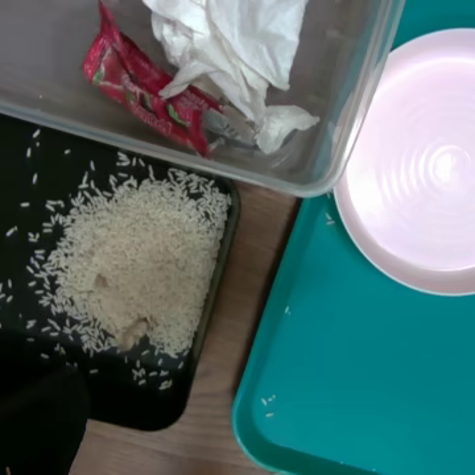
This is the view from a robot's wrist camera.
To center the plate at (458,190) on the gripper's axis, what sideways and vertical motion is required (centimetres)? Right: 12.3 centimetres, down: 3.7 centimetres.
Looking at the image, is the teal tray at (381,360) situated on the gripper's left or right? Right.
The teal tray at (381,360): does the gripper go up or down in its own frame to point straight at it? Down.
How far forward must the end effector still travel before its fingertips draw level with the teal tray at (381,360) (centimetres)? Approximately 19.1 centimetres.
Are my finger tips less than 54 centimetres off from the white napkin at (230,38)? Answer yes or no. Yes.
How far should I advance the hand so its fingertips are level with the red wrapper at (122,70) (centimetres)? Approximately 19.9 centimetres.
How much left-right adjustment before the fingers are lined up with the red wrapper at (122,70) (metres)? Left: 0.103 metres.
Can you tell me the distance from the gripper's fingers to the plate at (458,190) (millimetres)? Approximately 269 millimetres.
